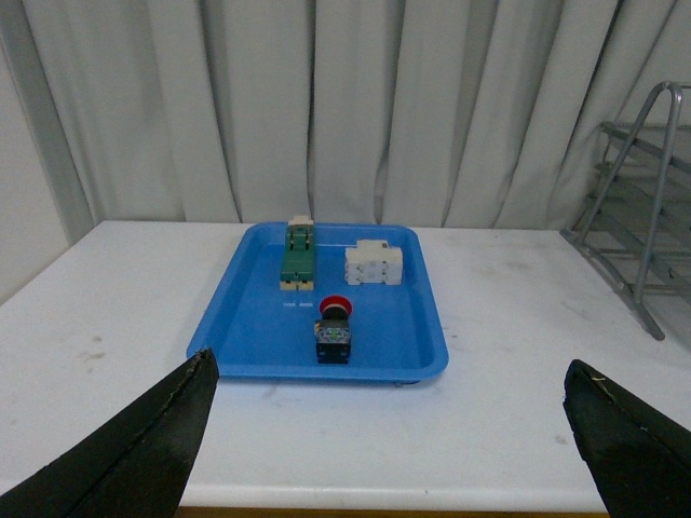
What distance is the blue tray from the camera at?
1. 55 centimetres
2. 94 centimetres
1.
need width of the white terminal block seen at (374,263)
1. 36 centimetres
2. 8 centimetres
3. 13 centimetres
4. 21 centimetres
2.
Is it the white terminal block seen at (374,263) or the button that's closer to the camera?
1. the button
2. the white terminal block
1.
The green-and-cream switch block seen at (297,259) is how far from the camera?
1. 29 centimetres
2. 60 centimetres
2.
